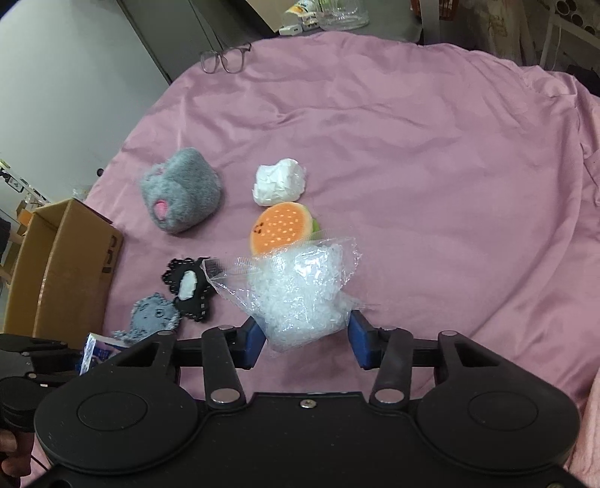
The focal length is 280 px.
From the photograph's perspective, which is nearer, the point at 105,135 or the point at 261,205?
the point at 261,205

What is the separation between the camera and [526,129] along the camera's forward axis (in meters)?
0.22

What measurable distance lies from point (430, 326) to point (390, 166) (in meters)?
0.15

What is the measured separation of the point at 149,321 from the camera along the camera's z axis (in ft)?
0.72

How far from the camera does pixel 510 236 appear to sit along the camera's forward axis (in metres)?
0.18

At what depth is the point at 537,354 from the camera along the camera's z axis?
14.3cm

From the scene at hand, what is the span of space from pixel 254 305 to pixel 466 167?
0.706 feet

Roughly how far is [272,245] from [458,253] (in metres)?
0.14

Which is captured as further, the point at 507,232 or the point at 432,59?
the point at 432,59

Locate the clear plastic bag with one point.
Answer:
(296, 297)

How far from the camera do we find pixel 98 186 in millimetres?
387

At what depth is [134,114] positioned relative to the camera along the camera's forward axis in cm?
118.0

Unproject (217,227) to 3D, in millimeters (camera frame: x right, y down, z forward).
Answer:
(-89, -20, 266)

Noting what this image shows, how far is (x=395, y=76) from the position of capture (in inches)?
11.66

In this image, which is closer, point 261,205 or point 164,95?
point 261,205

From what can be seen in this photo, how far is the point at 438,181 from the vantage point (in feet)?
0.72

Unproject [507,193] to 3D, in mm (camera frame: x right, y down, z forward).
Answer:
(174, -47, 197)

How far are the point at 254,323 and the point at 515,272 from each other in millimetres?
187
